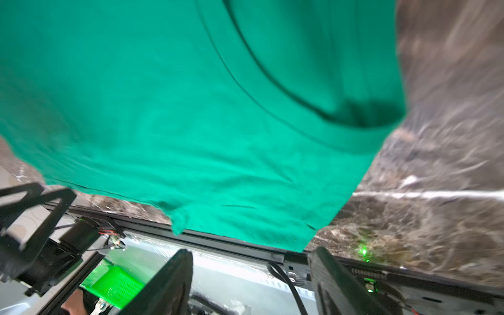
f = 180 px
Work out how the tool tip must move in its own frame to touch the green cloth at pixel <221, 112>. Use centimetres. 2.6cm to the left, 5.3cm up, 8.3cm forward.
